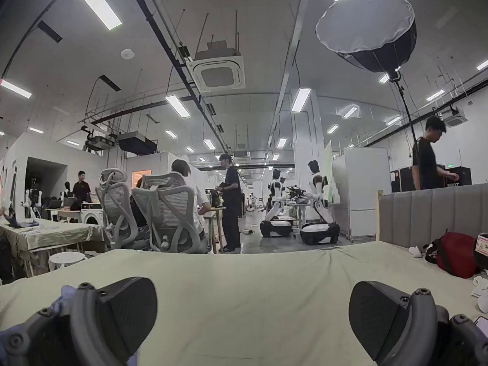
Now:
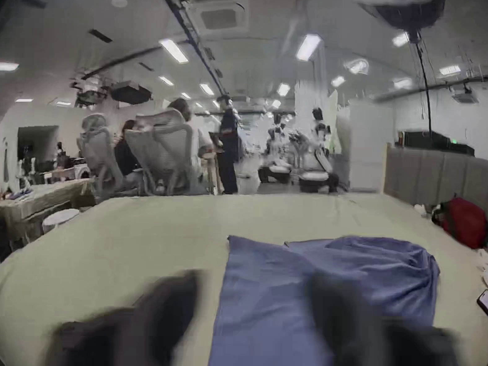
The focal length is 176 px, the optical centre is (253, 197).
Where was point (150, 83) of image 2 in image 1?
[155, 135]
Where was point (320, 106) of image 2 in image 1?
[316, 157]
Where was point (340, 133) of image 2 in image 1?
[337, 182]
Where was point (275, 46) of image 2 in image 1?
[271, 100]
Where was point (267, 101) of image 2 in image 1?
[267, 154]
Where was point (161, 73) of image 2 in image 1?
[166, 126]
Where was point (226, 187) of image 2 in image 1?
[229, 242]
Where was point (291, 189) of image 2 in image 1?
[293, 242]
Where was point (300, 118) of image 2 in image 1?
[299, 170]
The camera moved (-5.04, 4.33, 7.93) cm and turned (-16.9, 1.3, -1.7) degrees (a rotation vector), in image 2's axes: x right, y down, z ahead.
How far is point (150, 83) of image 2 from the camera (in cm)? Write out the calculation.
Same point in image 1: (155, 135)
Lens distortion: too large to triangulate
Depth ≈ 553.2 cm
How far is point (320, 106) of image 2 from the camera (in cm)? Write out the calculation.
Same point in image 1: (316, 157)
Lens distortion: too large to triangulate
Depth ≈ 517.9 cm
